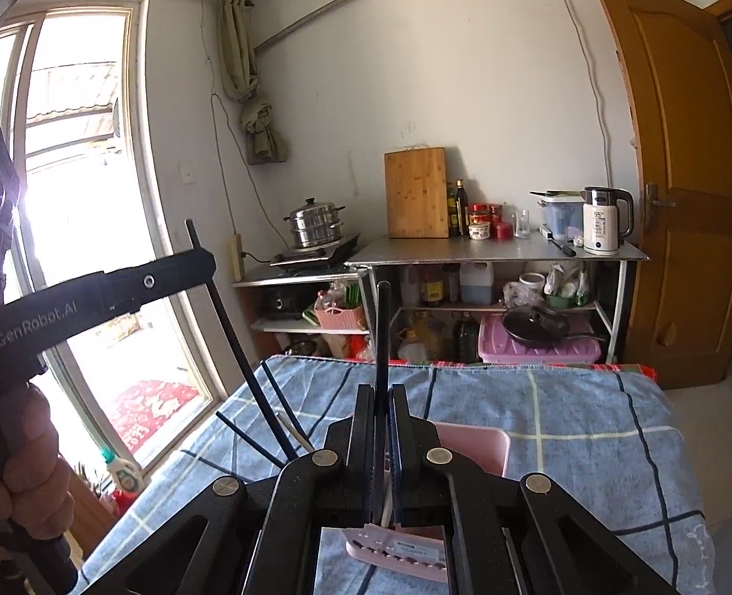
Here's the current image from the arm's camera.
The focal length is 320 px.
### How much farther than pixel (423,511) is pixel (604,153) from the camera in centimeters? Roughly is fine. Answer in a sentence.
Measured from the camera, pixel (604,153) sits behind pixel (423,511) by 102 cm.

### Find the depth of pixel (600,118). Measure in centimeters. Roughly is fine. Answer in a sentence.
In this image, the depth of pixel (600,118) is roughly 102 cm.

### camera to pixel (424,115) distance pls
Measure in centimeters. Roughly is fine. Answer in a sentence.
From the lens, pixel (424,115) is about 137 cm away.

